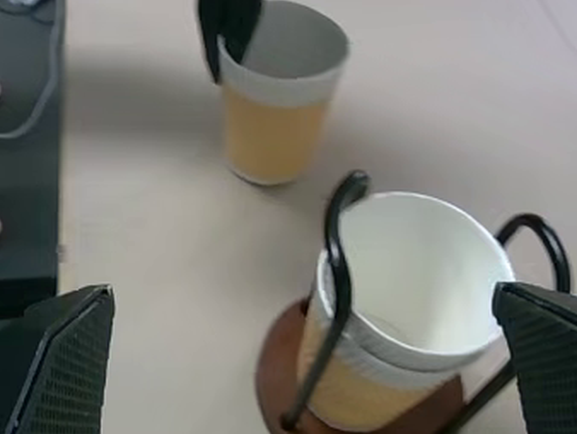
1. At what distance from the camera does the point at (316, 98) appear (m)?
I'd say 0.353 meters.
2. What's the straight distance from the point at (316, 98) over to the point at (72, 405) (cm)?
I'd say 29.0 centimeters.
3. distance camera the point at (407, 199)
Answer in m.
Estimated at 0.268 meters.
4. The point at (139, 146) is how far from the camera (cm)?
Maybe 40.4 centimeters.
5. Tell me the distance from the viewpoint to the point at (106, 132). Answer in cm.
Somewhere near 40.6 centimeters.
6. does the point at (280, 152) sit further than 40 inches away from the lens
No
